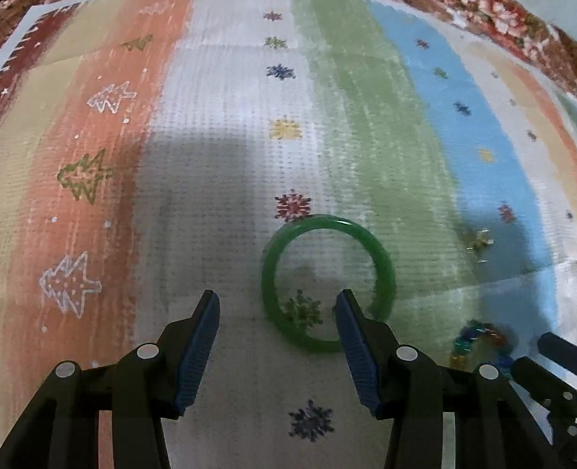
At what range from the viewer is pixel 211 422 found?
117 millimetres

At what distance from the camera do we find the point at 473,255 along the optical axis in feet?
0.589

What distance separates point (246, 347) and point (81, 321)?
0.091 metres

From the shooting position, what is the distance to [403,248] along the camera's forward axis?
0.171 metres

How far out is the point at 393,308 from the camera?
156 mm

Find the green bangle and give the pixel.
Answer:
(325, 280)

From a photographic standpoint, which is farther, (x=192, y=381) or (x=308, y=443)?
(x=308, y=443)

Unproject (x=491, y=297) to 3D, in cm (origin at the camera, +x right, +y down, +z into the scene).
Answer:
(14.7, 4.7, 17.0)

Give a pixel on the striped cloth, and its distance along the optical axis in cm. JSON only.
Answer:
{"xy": [224, 104], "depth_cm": 18.8}

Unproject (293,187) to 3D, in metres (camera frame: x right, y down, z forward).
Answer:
(0.003, -0.028, 0.173)

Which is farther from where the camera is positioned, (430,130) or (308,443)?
(430,130)

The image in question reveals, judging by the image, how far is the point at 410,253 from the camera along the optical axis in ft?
0.560

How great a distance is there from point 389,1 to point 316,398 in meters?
0.520

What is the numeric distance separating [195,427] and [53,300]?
10.4 centimetres

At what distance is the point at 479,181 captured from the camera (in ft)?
0.683

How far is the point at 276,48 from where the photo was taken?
224 millimetres

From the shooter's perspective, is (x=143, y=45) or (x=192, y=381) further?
(x=143, y=45)

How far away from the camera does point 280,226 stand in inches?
6.37

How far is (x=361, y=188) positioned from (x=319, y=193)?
1.17 inches
